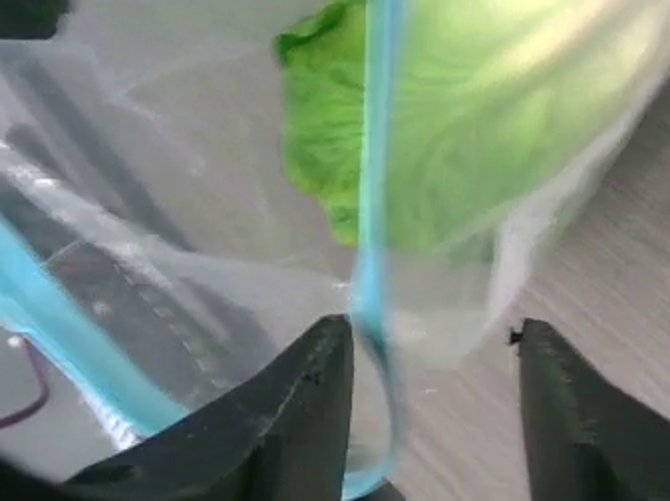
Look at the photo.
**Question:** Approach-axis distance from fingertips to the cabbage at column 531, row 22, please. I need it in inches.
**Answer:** Approximately 5 inches.

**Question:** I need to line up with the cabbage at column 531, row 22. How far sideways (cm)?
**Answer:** Right by 3 centimeters.

